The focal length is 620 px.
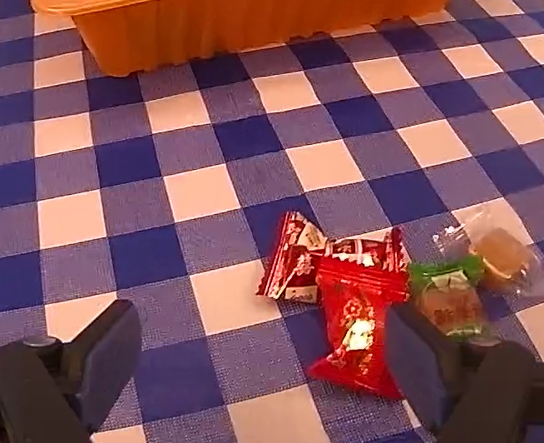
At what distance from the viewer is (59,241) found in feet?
0.80

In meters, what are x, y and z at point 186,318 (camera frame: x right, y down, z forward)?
(-0.031, 0.036, 0.224)

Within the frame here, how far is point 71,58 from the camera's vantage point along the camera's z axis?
1.070 feet

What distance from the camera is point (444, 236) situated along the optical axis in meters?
0.25

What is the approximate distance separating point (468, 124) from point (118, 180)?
0.564 feet

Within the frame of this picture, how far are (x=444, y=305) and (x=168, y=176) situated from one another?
0.429 ft

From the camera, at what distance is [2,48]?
1.094 ft

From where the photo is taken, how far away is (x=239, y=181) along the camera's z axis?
26.9 centimetres

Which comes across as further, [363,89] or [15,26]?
[15,26]

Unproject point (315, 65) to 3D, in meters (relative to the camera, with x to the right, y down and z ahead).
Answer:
(0.024, -0.083, 0.325)

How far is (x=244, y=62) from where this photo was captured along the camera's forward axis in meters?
0.33

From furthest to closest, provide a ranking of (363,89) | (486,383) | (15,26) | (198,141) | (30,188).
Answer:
(15,26) → (363,89) → (198,141) → (30,188) → (486,383)

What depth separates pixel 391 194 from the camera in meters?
0.27

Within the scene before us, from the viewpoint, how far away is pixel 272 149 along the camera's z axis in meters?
0.28

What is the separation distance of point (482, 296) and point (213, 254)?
0.349ft

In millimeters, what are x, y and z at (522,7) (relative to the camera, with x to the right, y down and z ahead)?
(171, -141, 379)

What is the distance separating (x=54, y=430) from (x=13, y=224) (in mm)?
196

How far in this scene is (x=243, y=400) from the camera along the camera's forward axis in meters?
0.20

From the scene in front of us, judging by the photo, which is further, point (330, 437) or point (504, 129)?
point (504, 129)

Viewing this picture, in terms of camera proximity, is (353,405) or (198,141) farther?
(198,141)

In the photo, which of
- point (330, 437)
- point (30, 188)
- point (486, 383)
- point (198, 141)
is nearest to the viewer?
point (486, 383)

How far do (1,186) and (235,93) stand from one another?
0.12m

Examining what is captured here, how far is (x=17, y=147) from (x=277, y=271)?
0.475 feet
